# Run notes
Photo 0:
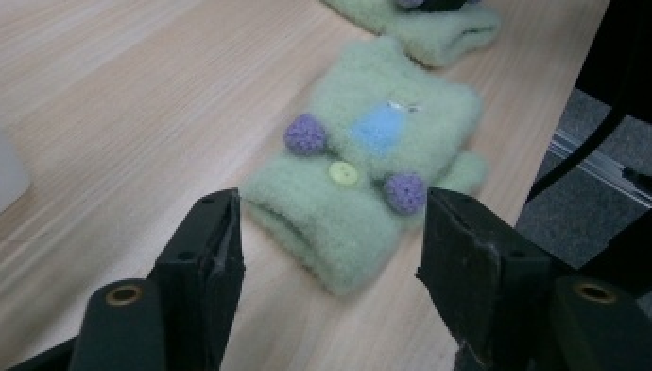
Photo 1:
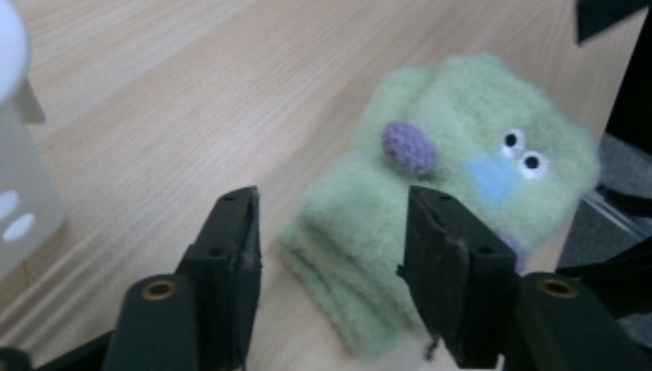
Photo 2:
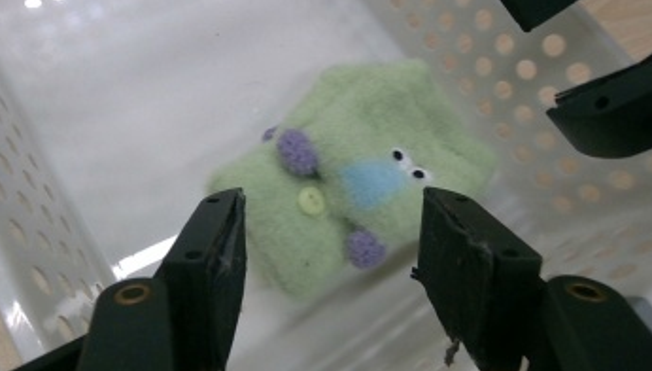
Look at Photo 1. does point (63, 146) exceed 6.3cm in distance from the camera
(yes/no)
yes
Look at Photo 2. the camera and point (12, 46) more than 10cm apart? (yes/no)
yes
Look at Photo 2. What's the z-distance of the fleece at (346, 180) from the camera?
Depth: 16.0cm.
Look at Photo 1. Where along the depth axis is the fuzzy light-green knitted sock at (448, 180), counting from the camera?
Maybe 15.6cm.
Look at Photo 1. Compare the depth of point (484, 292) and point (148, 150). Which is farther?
Point (148, 150) is further away.
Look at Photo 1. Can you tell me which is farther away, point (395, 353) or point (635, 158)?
It's point (635, 158).
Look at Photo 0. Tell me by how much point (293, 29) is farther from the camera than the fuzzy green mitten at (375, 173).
by 6.2cm
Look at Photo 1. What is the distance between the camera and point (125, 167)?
The camera is 14.6cm from point (125, 167).
